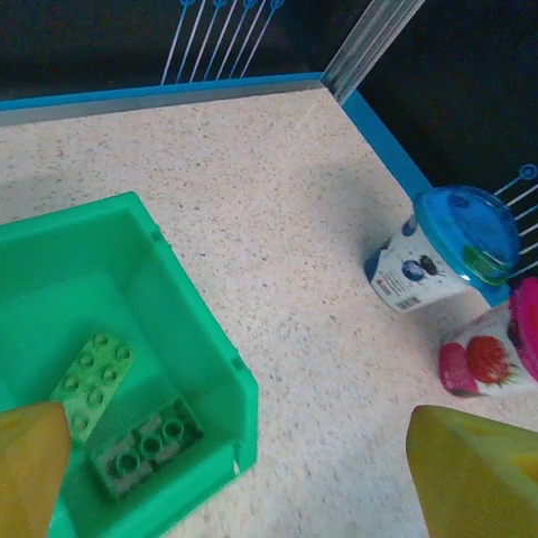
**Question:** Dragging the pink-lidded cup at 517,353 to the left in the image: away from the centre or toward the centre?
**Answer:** toward the centre

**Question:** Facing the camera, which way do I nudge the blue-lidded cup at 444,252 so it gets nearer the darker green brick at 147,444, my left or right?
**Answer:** right

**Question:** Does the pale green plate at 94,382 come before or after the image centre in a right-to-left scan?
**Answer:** after

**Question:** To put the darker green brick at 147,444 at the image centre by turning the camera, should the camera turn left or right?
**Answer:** left

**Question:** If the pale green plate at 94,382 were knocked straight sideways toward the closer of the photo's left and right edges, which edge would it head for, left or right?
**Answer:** left

